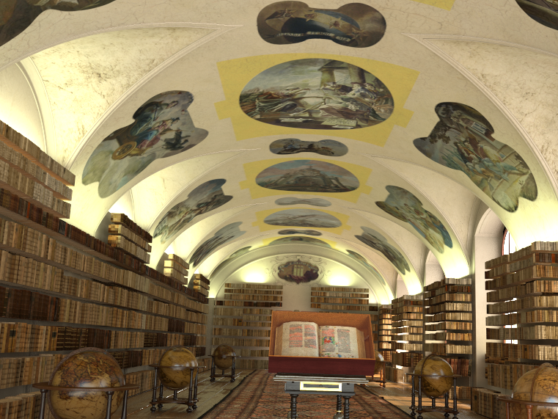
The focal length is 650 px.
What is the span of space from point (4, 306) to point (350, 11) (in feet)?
25.4

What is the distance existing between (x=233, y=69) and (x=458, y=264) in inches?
479

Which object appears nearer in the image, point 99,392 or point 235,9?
point 99,392

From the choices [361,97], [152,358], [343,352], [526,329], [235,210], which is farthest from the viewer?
[235,210]

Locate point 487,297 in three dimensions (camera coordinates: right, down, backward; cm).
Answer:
(535, 225, -1638)

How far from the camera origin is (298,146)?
20.0m

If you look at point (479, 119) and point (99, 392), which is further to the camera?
point (479, 119)

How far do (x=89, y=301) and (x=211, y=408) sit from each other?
4.54 m

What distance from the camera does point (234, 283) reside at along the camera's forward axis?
38012 mm

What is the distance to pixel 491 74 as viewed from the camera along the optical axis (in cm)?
1258

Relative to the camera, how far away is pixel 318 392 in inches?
303

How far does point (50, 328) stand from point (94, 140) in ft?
13.1

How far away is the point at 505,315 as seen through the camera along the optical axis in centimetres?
1493

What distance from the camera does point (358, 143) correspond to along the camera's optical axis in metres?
19.0

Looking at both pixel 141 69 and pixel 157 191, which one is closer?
pixel 141 69

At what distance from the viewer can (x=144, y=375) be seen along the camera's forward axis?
19.1 meters

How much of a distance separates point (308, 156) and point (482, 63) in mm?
9222

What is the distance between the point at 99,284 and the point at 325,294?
921 inches

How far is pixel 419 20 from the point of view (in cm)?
1153

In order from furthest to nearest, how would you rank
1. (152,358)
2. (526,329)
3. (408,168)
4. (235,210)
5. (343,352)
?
1. (235,210)
2. (152,358)
3. (408,168)
4. (526,329)
5. (343,352)

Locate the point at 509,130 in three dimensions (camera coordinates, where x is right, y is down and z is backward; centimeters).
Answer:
(491, -169, -1363)

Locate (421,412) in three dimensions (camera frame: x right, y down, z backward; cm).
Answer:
(312, 444, -1407)

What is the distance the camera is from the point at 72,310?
1389 centimetres
